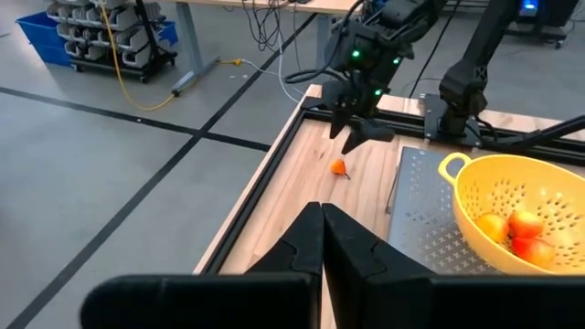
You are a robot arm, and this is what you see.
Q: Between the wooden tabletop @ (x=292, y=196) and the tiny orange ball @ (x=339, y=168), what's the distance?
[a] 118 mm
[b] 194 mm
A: [a]
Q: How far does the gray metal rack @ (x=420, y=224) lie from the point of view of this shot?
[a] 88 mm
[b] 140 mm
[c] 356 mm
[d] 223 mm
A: [c]
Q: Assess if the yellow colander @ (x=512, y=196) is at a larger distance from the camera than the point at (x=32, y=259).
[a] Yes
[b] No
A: [b]
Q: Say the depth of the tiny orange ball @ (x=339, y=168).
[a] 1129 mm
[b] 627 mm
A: [b]
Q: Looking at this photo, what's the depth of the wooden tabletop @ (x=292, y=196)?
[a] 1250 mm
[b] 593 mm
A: [b]
